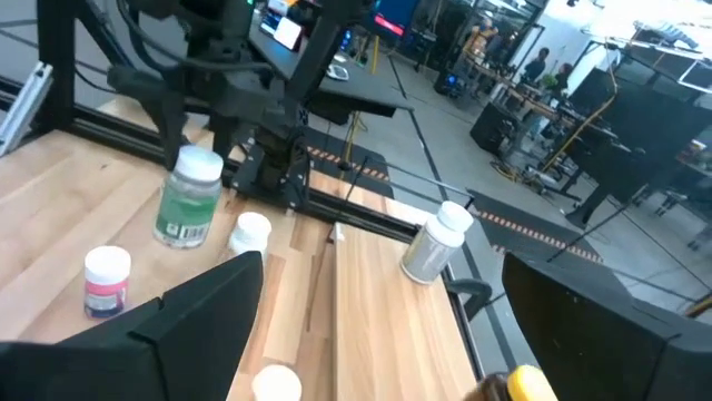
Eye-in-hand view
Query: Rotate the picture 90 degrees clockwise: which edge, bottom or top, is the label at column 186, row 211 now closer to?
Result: Top.
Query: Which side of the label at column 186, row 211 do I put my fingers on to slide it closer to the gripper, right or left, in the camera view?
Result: Left.
